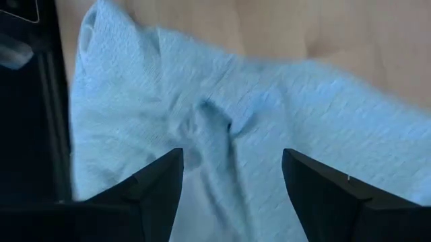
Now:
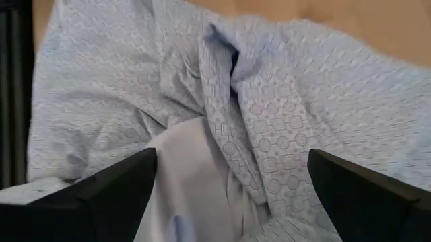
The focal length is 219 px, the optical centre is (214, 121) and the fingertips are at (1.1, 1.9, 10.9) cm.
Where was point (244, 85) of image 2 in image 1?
[240, 143]
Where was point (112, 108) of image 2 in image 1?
[130, 152]
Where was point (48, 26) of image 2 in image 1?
[75, 69]
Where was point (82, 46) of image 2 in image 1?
[104, 86]
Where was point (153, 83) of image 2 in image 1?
[162, 128]
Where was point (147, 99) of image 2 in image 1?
[158, 145]
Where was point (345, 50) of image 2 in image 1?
[349, 97]
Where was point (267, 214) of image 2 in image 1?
out of view
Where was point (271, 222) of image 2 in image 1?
out of view
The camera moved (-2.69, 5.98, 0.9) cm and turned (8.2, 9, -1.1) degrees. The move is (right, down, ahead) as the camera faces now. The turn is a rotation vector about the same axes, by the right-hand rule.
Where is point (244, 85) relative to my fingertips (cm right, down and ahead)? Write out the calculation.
Same point in image 1: (240, 143)
Lens distortion: small
With the camera's turn undone = (240, 143) rotated by (-8.2, -9, 1.1) degrees = (205, 175)
Shift in y = 175 - 85 = 90 px
Pixels from centre = 175 - 121 = 54 px
Depth = (focal length * move down - pixels from centre * move ahead) / shift = (219 * 5.98 - 54 * 0.9) / 90 = (1309.62 - 48.6) / 90 = 1261.02 / 90 = 14.0 cm
Right of the camera = (x - centre x) * depth / focal length = (244 - 214) * 14.0 / 219 = 1.9 cm
Down from the camera = (y - centre y) * depth / focal length = (85 - 121) * 14.0 / 219 = -2.3 cm
Offset = (right, down, depth) - fingertips = (1.9, -2.3, 14.0) - (1.1, 1.9, 10.9) = (0.8, -4.2, 3.1) cm
Would the fingertips close on that exact spot? no
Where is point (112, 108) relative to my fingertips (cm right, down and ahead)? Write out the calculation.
Same point in image 1: (130, 152)
Lens distortion: small
With the camera's turn undone = (130, 152) rotated by (-8.2, -9, 1.1) degrees = (83, 187)
Shift in y = 187 - 108 = 79 px
Pixels from centre = 187 - 121 = 66 px
Depth = (focal length * move down - pixels from centre * move ahead) / shift = (219 * 5.98 - 66 * 0.9) / 79 = (1309.62 - 59.4) / 79 = 1250.22 / 79 = 15.8 cm
Right of the camera = (x - centre x) * depth / focal length = (112 - 214) * 15.8 / 219 = -7.4 cm
Down from the camera = (y - centre y) * depth / focal length = (108 - 121) * 15.8 / 219 = -0.9 cm
Offset = (right, down, depth) - fingertips = (-7.4, -0.9, 15.8) - (1.1, 1.9, 10.9) = (-8.5, -2.8, 4.9) cm
Would the fingertips close on that exact spot? no
